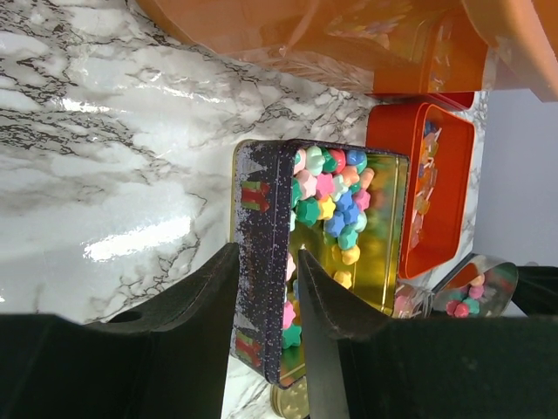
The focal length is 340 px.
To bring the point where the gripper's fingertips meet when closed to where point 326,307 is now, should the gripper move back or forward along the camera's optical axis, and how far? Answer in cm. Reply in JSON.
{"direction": "back", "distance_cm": 6.6}

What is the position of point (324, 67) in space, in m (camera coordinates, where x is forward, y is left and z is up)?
(0.206, -0.026, 0.088)

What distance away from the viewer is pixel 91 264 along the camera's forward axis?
0.181 m

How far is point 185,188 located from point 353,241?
0.184 metres

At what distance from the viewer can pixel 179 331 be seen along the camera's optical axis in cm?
6.6

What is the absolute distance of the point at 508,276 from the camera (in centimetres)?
45.5

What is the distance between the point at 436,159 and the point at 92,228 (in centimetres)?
45.9

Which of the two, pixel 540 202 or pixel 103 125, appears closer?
pixel 103 125

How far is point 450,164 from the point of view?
1.571 ft

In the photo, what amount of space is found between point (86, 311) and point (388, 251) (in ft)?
0.884

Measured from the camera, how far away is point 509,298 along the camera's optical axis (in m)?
0.451

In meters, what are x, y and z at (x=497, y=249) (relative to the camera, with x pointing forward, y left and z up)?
(0.778, -0.497, -0.082)

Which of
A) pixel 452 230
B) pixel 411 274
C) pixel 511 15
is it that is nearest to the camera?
pixel 511 15

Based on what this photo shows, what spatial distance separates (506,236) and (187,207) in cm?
78.6

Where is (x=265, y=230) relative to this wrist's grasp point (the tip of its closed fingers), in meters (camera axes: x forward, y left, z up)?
(0.073, 0.004, 0.008)

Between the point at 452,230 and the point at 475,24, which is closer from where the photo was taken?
the point at 475,24

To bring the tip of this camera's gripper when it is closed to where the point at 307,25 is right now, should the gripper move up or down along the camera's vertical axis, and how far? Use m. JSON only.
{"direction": "up", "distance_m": 0.090}

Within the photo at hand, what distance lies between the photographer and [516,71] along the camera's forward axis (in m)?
0.130

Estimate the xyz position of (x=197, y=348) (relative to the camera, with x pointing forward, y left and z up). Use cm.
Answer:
(8.1, 2.0, -3.2)

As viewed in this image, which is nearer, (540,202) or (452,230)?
(452,230)

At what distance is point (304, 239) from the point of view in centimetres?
30.5

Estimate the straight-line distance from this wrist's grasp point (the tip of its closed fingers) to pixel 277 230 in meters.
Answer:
0.066

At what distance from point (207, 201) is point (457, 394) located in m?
0.211

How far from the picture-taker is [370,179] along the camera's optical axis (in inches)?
13.29

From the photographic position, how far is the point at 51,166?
161 millimetres

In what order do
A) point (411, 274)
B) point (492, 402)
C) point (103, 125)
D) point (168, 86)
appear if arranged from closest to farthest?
point (492, 402), point (103, 125), point (168, 86), point (411, 274)

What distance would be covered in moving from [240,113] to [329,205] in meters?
0.111
